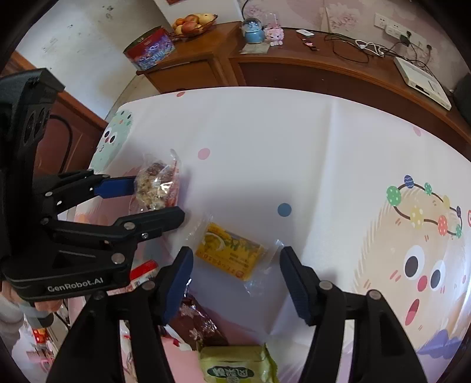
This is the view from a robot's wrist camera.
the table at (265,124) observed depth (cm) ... 15.1
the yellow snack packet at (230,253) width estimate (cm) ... 2.9
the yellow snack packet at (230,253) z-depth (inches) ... 5.0
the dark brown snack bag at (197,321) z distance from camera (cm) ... 11.4
